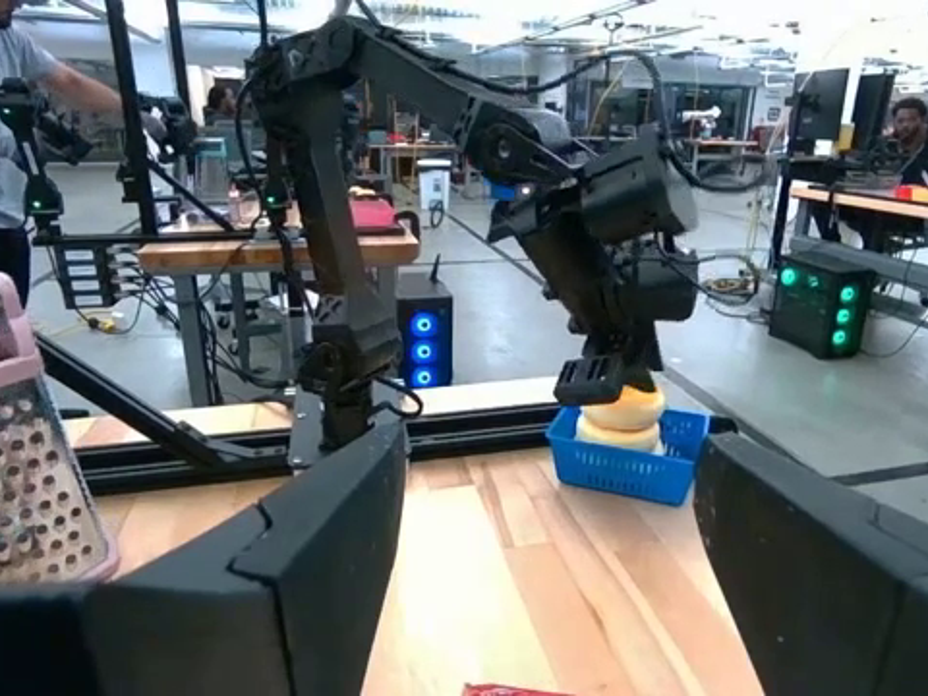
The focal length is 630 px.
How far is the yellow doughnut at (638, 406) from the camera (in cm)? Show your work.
True size ≈ 7.9 cm
Opposite edges: (582, 408), (664, 408)
Size in the image = 664 - 582 = 82 px
Depth = focal length * true size / size in the image = 630 * 7.9 / 82 = 60.7 cm
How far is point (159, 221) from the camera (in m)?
2.055
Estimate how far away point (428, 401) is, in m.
0.817
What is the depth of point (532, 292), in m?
4.337
